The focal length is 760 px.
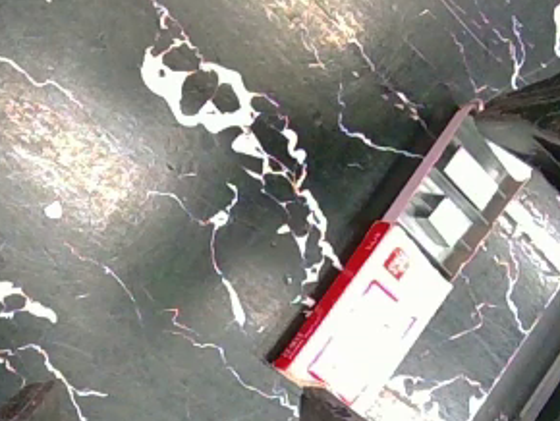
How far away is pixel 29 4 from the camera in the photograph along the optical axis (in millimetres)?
229

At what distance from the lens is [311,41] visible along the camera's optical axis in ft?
0.91

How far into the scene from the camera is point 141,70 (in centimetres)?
24.7

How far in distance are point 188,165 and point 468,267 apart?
0.13m

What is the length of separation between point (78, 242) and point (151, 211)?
0.03m

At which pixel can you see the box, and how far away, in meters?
(367, 321), 0.282 meters

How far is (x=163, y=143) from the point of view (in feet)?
0.83

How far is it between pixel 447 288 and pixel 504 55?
9.6 centimetres

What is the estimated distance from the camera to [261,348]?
27.5 centimetres

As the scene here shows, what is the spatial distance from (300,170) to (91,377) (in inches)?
4.09

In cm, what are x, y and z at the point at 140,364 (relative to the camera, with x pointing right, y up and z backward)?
(-4.8, -5.3, -25.2)

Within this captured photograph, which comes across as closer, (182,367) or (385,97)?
(182,367)

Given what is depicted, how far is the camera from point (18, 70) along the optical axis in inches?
8.99

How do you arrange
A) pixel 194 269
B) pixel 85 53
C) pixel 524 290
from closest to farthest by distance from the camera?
pixel 85 53, pixel 194 269, pixel 524 290

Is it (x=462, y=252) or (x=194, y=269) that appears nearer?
(x=194, y=269)

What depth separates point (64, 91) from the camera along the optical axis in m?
0.24

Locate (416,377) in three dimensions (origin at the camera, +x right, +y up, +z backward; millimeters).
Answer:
(55, -68, -310)

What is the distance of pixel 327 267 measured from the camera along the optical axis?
286 mm
